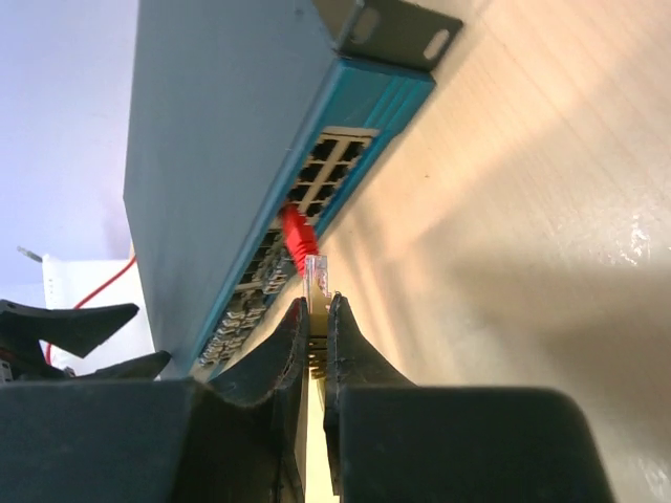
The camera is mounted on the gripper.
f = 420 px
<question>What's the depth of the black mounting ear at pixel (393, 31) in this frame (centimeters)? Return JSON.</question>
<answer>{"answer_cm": 13}</answer>
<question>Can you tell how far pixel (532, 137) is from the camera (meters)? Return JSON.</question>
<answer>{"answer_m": 0.12}</answer>
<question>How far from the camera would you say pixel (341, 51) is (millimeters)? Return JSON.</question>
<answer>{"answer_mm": 126}</answer>
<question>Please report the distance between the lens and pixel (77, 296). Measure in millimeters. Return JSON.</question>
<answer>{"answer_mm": 653}</answer>
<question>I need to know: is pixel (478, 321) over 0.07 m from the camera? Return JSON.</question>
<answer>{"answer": true}</answer>
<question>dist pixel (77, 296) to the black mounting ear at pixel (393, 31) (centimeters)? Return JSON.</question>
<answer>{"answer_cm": 69}</answer>
